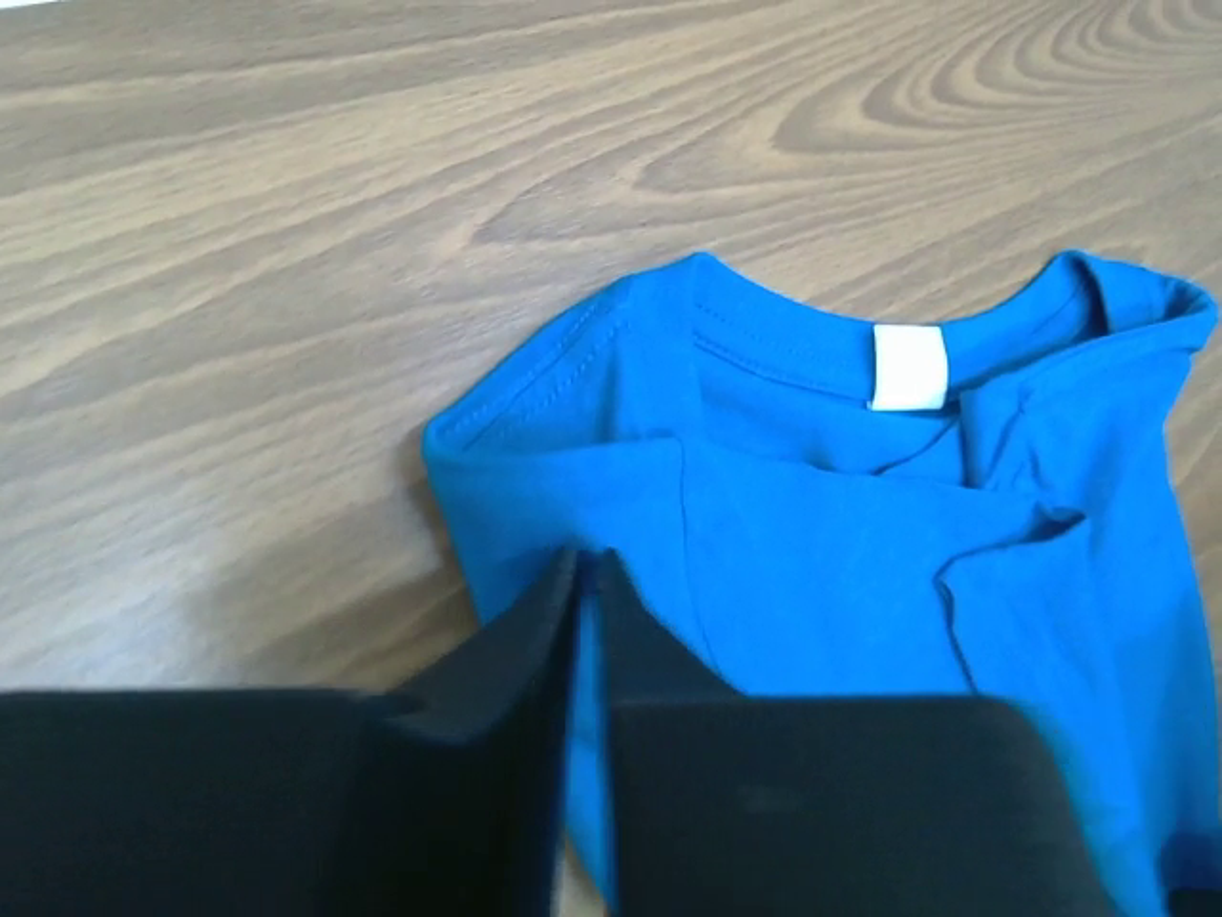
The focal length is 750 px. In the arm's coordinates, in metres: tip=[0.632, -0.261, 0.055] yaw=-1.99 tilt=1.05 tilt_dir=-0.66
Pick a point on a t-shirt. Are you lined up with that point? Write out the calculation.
T-shirt: at (837, 543)
Where the gripper would land if lowered vertically: (551, 562)
Gap right in the picture ≈ 0.078 m
Gap up in the picture ≈ 0.004 m
Picture right, in the arm's axes = (cos(yaw), sin(yaw)) = (cos(-1.99), sin(-1.99)) = (-0.407, -0.913)
Picture up, in the arm's axes = (-sin(yaw), cos(yaw)) = (0.913, -0.407)
Move = gap right × picture right + gap up × picture up = 0.078 × (-0.407, -0.913) + 0.004 × (0.913, -0.407) = (-0.028, -0.073) m
New position = tip + move = (0.632, -0.261) + (-0.028, -0.073) = (0.604, -0.334) m
Distance to move = √((-0.028)² + (-0.073)²) = 0.078 m
Lined up (within 0.02 m)? 0.078 ≥ 0.02, so no
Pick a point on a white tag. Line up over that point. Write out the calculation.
White tag: at (909, 352)
Where the gripper would land if lowered vertically: (551, 562)
Gap right in the picture ≈ 0.103 m
Gap up in the picture ≈ 0.058 m
Picture right, in the arm's axes = (cos(yaw), sin(yaw)) = (cos(-1.99), sin(-1.99)) = (-0.407, -0.913)
Picture up, in the arm's axes = (-sin(yaw), cos(yaw)) = (0.913, -0.407)
Move = gap right × picture right + gap up × picture up = 0.103 × (-0.407, -0.913) + 0.058 × (0.913, -0.407) = (0.011, -0.118) m
New position = tip + move = (0.632, -0.261) + (0.011, -0.118) = (0.643, -0.379) m
Distance to move = √(0.011² + (-0.118)²) = 0.119 m
Lined up to begin with (within 0.02 m)? 0.119 ≥ 0.02, so no
